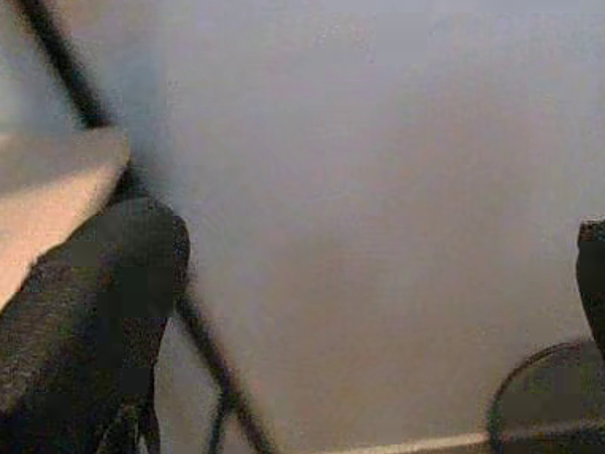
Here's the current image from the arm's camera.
Question: How far off is the point at <467, 411> from whoever took this picture? No need to be exact. Answer in a sentence.
Answer: Looking through the camera, the point at <467, 411> is about 90cm away.

Question: is the point at <432, 30> closer than 40cm to the camera
Answer: No

Question: Depth to the point at <67, 354>, please. No need to be exact. Tell me briefly.
Answer: Measured from the camera, the point at <67, 354> is 6cm away.

Question: How much further from the camera does the point at <439, 432> appear to be than the point at <105, 110>? No need to be exact. Answer in a sentence.
Answer: The additional distance from the camera to the point at <439, 432>, beyond the point at <105, 110>, is 31cm.

Question: How far does the point at <499, 350> lie from the point of view of this shot? No need to be exact. Answer in a sentence.
Answer: In this image, the depth of the point at <499, 350> is roughly 82cm.

